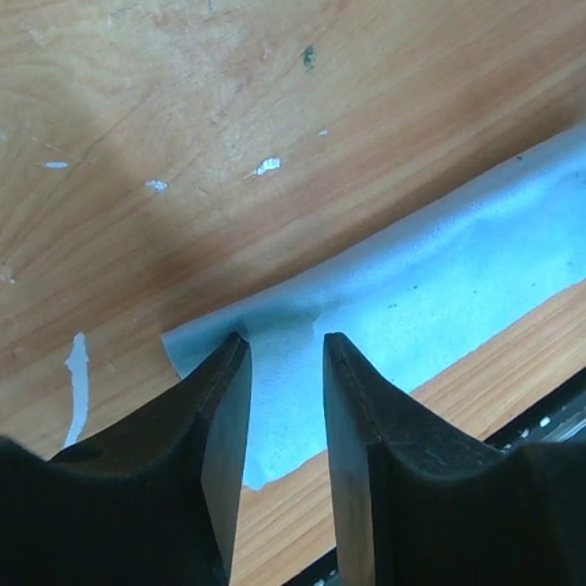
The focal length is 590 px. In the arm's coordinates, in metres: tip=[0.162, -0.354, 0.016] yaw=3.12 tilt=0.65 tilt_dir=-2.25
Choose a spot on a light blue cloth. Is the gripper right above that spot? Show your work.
Light blue cloth: at (425, 289)
Going straight down, the gripper lands at: (274, 333)
Gap right in the picture ≈ 0.046 m
Gap up in the picture ≈ 0.006 m
Picture right, in the arm's axes = (cos(yaw), sin(yaw)) = (cos(3.12), sin(3.12)) = (-1.000, 0.022)
Picture up, in the arm's axes = (-sin(yaw), cos(yaw)) = (-0.022, -1.000)
Move = gap right × picture right + gap up × picture up = 0.046 × (-1.000, 0.022) + 0.006 × (-0.022, -1.000) = (-0.046, -0.005) m
Target = tip + move = (0.162, -0.354) + (-0.046, -0.005) = (0.116, -0.359) m
Length of the move = √((-0.046)² + (-0.005)²) = 0.046 m
Lined up (within 0.02 m)? 0.046 ≥ 0.02, so no
